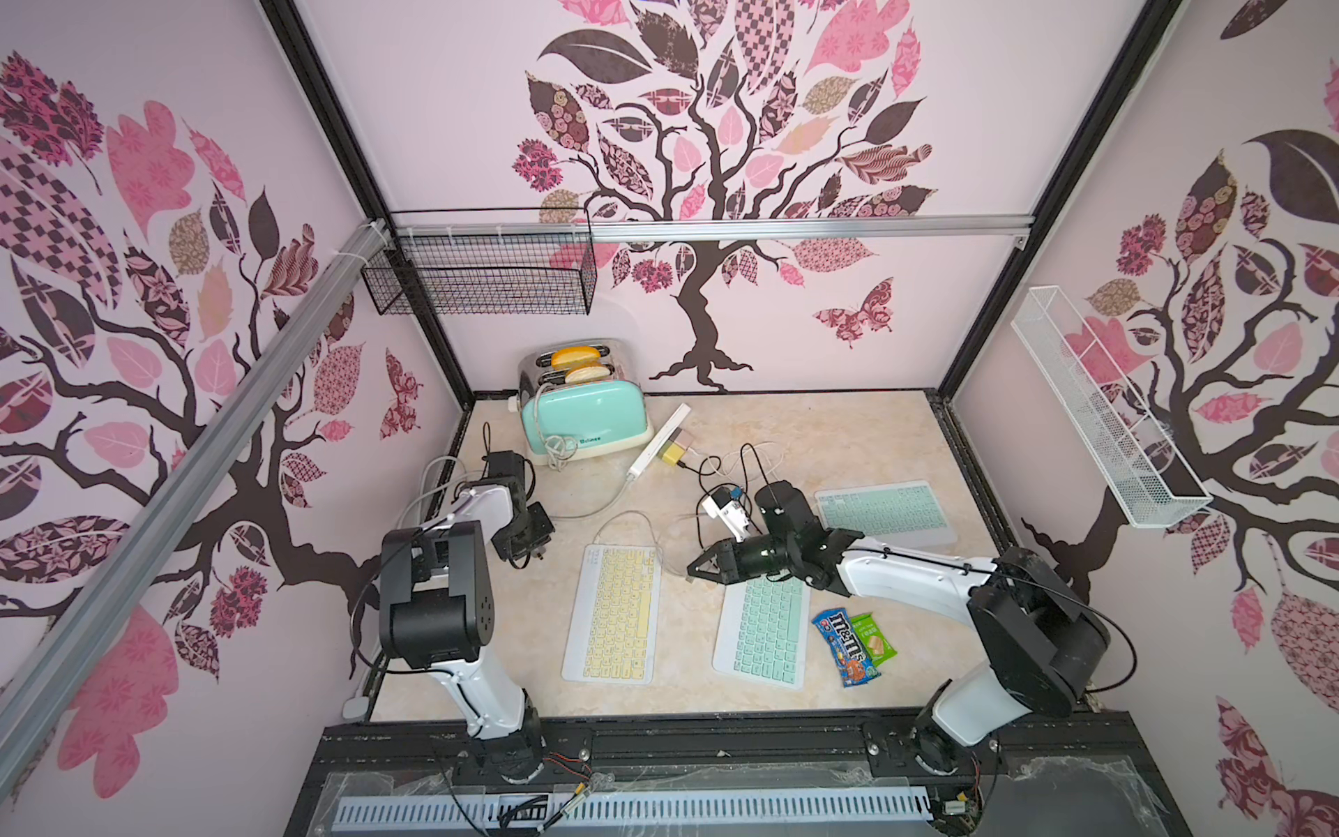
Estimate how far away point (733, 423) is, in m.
1.176
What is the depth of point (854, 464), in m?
1.108
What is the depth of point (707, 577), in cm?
78.6
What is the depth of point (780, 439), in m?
1.137
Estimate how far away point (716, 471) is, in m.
1.070
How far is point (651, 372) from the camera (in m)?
1.235
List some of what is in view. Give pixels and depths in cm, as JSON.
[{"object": "yellow wireless keyboard", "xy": [612, 633], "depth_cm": 87.0}]
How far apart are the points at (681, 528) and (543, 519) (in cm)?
26.8
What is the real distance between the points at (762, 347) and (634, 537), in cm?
53.7
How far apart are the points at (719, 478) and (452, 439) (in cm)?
65.2
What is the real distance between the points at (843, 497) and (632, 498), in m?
0.436
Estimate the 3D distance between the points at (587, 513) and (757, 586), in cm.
36.7
